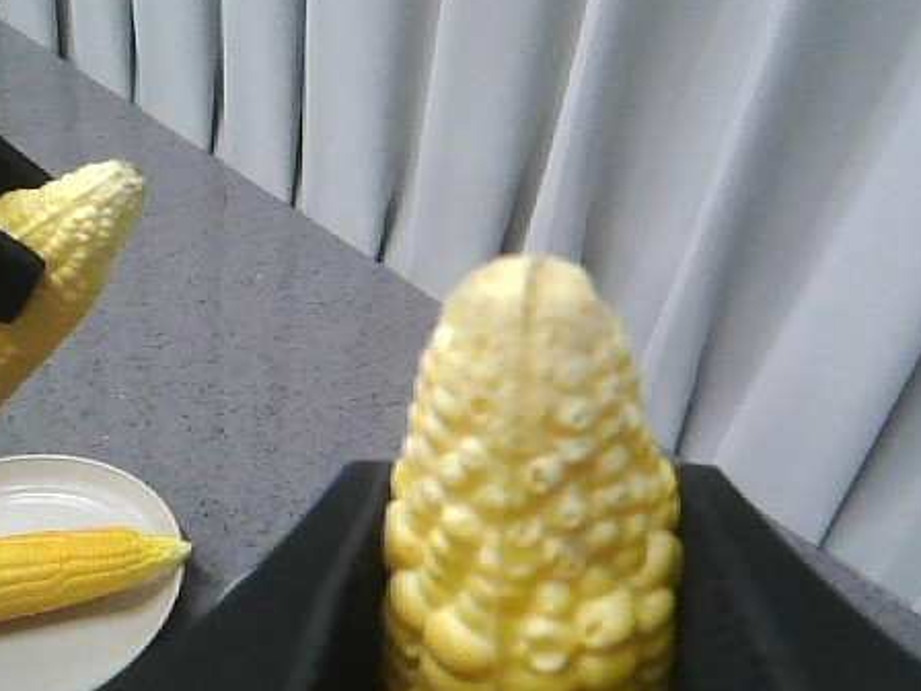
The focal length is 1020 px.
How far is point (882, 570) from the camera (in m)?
0.755
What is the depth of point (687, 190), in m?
0.746
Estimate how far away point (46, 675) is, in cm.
58.3
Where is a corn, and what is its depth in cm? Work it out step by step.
Location: (533, 554)
Edge pixels: (385, 533), (673, 533)
Size in the image = 673 - 385 = 288 px
Physical size: about 3.0 cm
Distance = focal length * physical size / size in the image = 1020 * 3.0 / 288 = 10.6 cm
